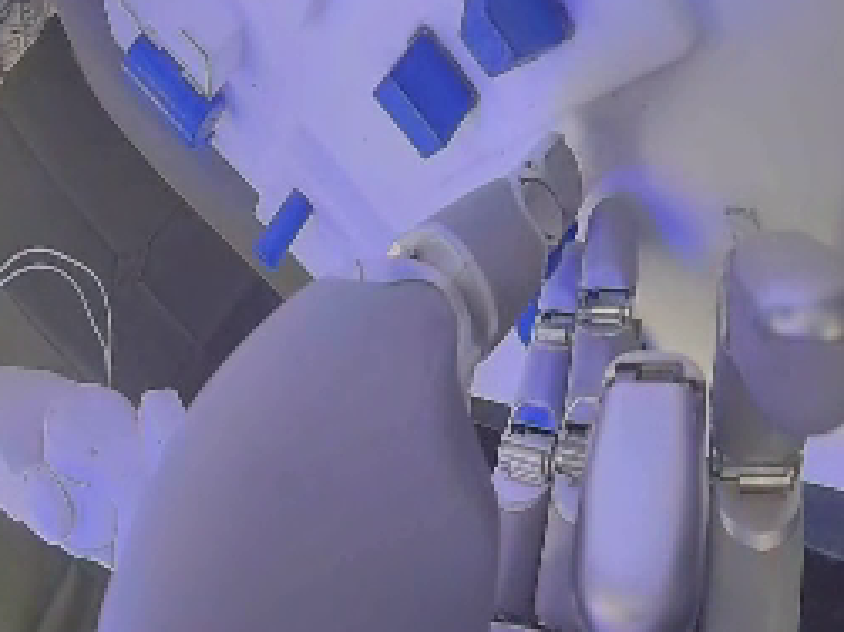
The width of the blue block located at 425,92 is 0.8 inches.
